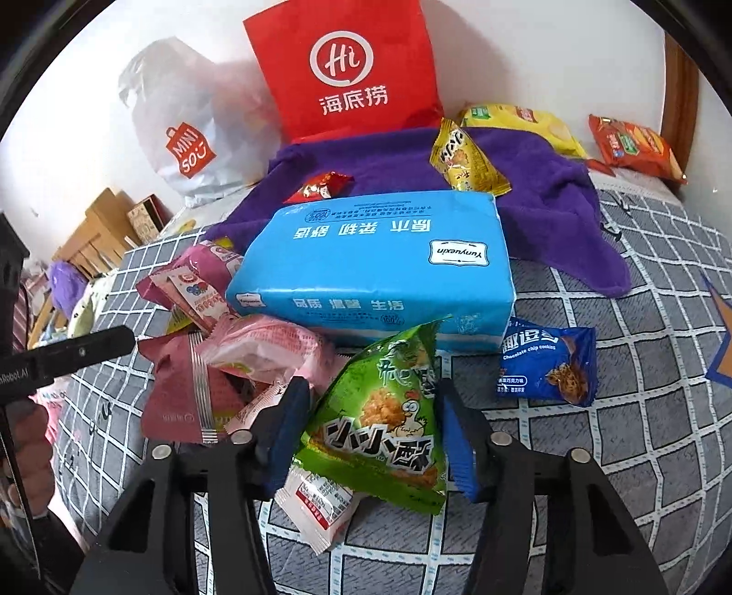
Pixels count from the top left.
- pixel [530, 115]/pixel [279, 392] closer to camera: pixel [279, 392]
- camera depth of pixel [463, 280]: 0.12 m
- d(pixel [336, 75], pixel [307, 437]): 0.39 m
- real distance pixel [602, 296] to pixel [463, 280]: 0.13 m
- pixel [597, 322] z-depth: 0.14 m
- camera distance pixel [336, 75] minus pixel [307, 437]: 0.17 m
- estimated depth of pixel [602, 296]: 0.15 m
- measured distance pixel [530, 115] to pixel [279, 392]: 0.45 m
